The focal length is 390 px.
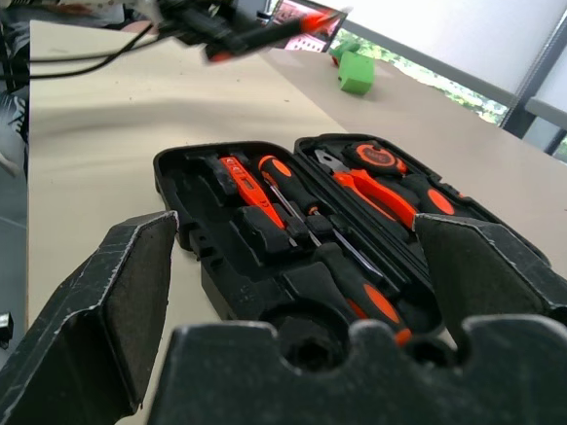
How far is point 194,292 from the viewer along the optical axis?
9.92 inches

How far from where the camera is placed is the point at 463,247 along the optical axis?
8.0cm

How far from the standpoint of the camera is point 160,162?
1.073ft

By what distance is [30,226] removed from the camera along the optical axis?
0.868 feet

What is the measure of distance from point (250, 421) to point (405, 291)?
0.255 metres

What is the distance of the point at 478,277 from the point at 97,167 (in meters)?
0.338

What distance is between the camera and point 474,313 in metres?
0.075

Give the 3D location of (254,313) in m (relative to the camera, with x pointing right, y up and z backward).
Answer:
(-0.017, -0.060, -0.227)

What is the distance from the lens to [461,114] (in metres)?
0.836

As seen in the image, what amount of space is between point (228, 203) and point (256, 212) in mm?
32

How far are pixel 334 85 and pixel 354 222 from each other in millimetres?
513

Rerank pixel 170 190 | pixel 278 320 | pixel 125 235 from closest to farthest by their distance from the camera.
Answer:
pixel 125 235 → pixel 278 320 → pixel 170 190

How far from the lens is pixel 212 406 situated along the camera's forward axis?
41 millimetres

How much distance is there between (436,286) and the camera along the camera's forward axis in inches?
3.57

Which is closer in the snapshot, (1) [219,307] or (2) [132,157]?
(1) [219,307]

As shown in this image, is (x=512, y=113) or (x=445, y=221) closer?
(x=445, y=221)

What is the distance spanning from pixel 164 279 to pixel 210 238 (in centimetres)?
18.0

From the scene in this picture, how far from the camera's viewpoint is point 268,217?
0.304 metres

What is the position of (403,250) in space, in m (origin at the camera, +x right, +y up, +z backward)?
(0.092, -0.029, -0.296)

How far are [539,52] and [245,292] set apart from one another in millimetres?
848

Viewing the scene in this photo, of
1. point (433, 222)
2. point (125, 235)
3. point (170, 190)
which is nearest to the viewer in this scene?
point (125, 235)

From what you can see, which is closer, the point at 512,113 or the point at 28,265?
the point at 28,265

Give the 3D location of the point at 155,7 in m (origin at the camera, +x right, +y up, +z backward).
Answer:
(-0.111, 0.178, -0.327)
